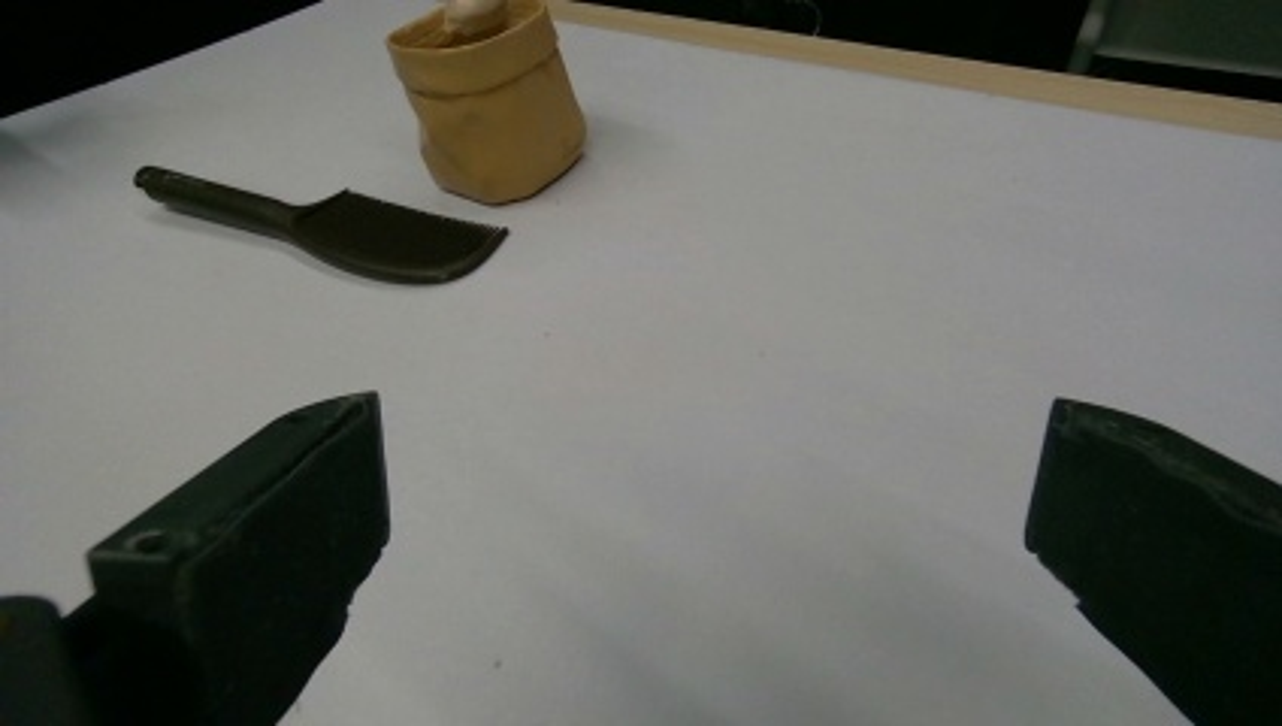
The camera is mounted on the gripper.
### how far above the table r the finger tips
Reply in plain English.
The drop is 3.4 inches.

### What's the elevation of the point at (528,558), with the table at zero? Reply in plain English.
Its height is 0.0 inches.

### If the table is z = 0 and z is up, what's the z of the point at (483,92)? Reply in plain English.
It's 2.3 inches up.

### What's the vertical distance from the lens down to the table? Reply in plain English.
It's 6.7 inches up.

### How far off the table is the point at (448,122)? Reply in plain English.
It's 1.8 inches up.

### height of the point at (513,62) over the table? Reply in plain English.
It's 2.6 inches up.

